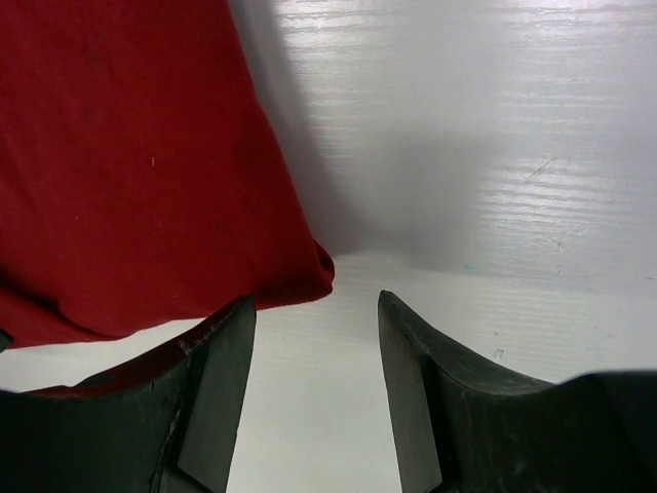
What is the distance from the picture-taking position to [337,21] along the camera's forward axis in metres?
0.126

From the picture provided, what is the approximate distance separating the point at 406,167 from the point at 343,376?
0.112 m

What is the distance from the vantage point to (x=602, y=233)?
0.448 feet

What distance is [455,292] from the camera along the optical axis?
0.162 meters

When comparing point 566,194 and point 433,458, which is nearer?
point 433,458

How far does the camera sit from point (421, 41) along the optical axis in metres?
0.123

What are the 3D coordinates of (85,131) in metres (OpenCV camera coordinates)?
(-0.091, -0.044, 0.149)

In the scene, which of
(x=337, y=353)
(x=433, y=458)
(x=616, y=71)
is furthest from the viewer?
(x=337, y=353)

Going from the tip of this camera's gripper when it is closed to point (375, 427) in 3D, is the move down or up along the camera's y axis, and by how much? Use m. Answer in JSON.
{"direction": "down", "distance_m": 0.076}

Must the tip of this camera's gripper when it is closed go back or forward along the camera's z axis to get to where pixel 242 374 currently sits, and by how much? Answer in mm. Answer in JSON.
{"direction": "back", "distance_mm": 24}

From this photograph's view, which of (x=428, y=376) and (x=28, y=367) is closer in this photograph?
(x=428, y=376)

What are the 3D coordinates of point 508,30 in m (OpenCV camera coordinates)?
(0.051, -0.063, 0.116)

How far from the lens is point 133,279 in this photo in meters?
0.173

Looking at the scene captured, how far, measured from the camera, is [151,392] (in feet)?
0.211

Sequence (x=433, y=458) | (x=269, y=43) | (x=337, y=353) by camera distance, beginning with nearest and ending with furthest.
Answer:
(x=433, y=458) < (x=269, y=43) < (x=337, y=353)

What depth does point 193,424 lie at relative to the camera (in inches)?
3.14

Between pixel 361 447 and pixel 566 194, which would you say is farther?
pixel 361 447

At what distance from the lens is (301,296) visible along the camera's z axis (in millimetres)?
161

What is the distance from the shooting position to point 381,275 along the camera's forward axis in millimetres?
168

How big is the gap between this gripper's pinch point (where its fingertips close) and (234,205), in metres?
0.046

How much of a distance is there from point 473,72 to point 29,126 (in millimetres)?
162

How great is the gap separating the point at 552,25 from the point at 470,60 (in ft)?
0.075

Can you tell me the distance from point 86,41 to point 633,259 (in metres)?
0.198

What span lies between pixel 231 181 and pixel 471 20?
0.092 metres

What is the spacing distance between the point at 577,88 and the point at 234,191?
0.114 meters

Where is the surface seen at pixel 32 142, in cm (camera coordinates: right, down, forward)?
(-11.7, -4.2, 15.7)

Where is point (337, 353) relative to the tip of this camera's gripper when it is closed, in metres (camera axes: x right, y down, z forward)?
(0.008, 0.031, 0.047)
